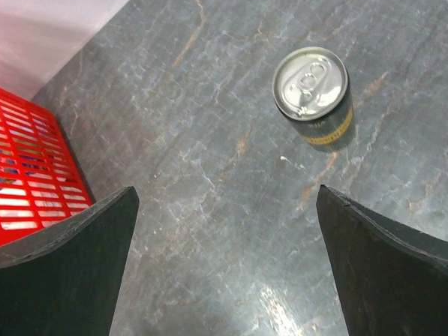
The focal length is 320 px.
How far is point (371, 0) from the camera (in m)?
0.371
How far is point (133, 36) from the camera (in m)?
0.522
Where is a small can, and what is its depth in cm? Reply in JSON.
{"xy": [311, 92], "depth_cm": 23.1}
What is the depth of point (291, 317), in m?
0.352
